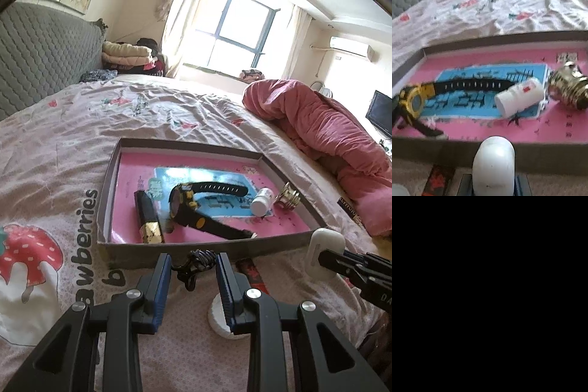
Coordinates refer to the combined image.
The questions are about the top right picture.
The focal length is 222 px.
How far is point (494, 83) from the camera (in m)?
0.26
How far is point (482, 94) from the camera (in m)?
0.27
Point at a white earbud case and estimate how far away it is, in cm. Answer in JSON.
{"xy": [494, 186], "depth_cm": 9.7}
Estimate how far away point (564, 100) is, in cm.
20.2
